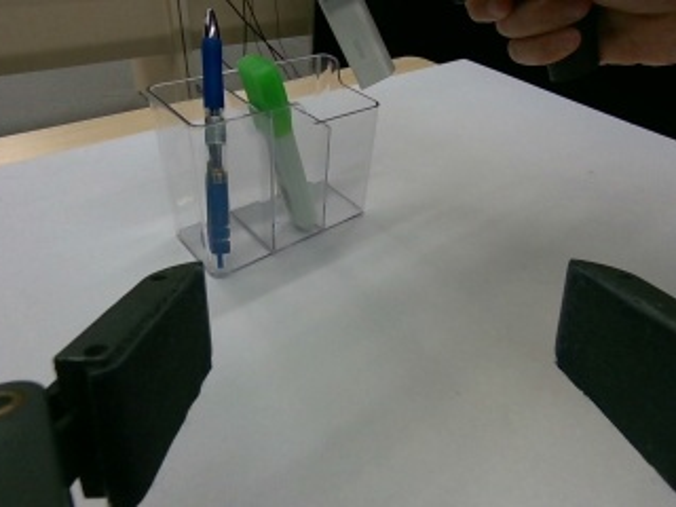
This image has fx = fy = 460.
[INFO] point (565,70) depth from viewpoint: 9.1 in
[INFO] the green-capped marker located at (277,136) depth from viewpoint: 9.9 in
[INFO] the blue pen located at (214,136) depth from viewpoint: 9.0 in
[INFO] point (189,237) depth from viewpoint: 11.6 in
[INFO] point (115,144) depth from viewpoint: 16.0 in
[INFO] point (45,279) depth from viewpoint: 10.9 in
